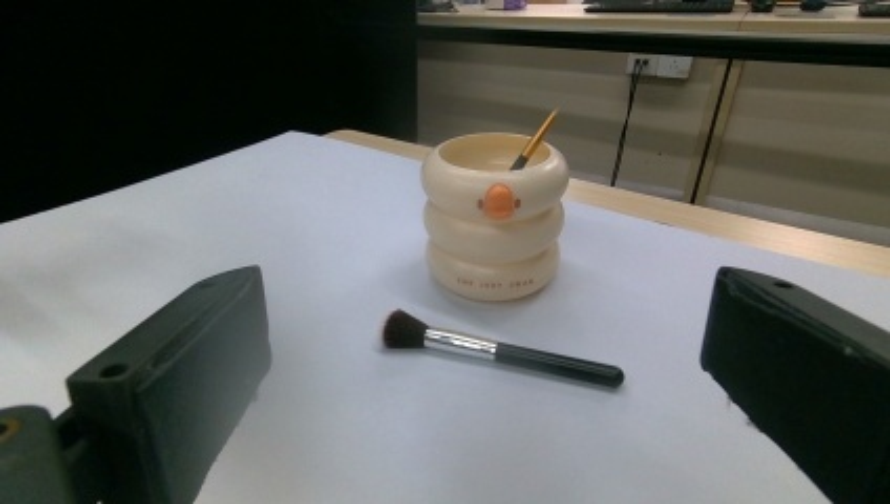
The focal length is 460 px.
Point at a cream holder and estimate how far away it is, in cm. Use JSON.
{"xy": [492, 213], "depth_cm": 28.2}
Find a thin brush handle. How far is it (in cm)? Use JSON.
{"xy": [582, 370], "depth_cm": 26.3}
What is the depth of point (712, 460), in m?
0.22
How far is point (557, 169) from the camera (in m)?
0.30
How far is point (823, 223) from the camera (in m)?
1.28
